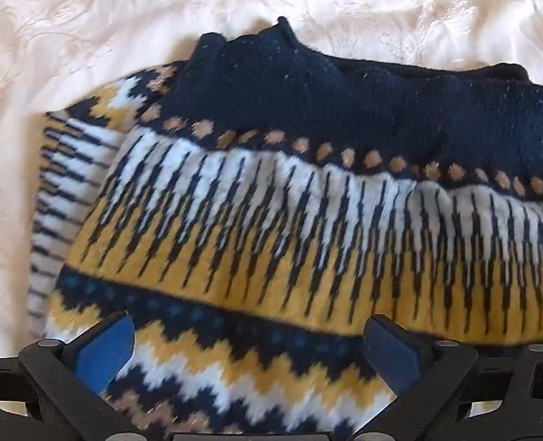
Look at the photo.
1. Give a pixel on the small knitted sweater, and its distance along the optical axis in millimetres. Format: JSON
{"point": [338, 231], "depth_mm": 219}
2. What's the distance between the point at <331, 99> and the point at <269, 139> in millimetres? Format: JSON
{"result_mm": 49}
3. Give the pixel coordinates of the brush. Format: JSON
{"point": null}
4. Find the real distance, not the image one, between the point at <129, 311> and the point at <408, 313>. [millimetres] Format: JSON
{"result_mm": 143}
